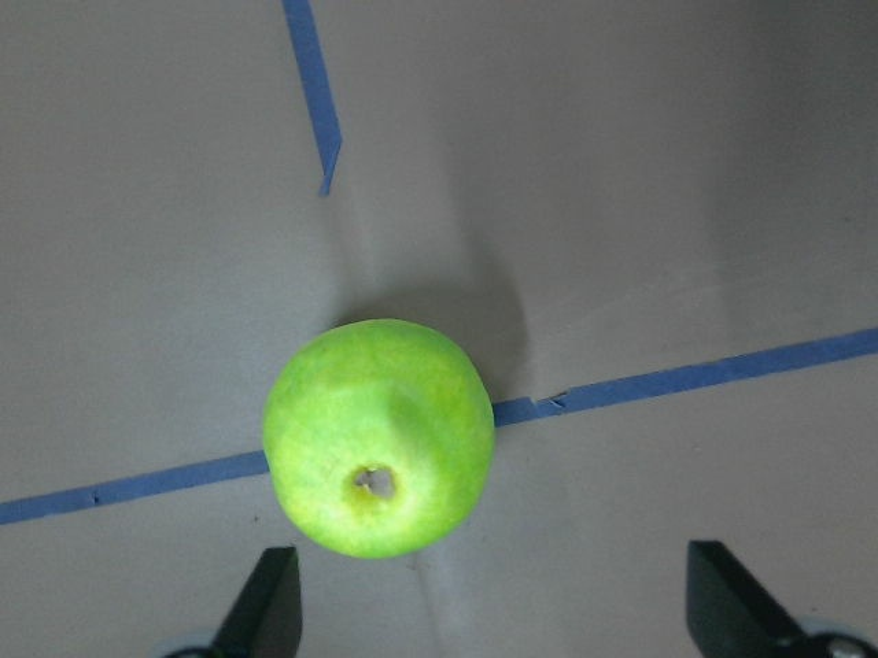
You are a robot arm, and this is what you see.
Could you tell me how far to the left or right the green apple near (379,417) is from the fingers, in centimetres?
left 3 cm
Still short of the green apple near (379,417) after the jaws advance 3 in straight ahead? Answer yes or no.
no
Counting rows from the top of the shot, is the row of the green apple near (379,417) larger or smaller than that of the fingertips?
smaller
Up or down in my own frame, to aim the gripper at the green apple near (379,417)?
up
